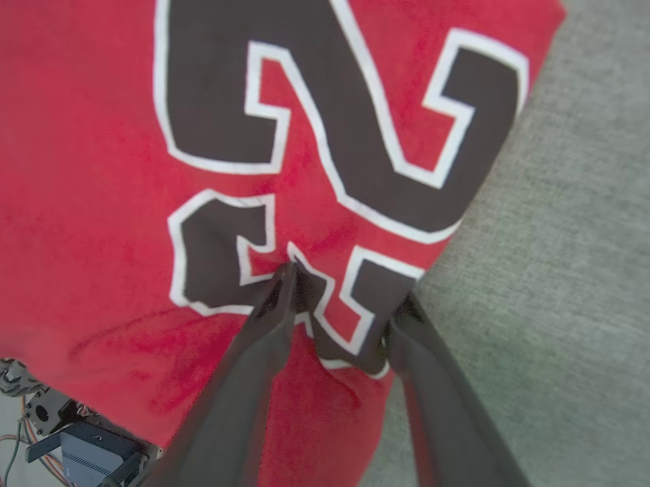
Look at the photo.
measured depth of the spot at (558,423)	9 cm
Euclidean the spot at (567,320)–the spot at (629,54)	6 cm
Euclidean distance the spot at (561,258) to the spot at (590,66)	4 cm
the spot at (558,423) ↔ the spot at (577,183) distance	7 cm
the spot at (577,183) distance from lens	7 cm
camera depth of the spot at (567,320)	8 cm
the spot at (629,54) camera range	7 cm
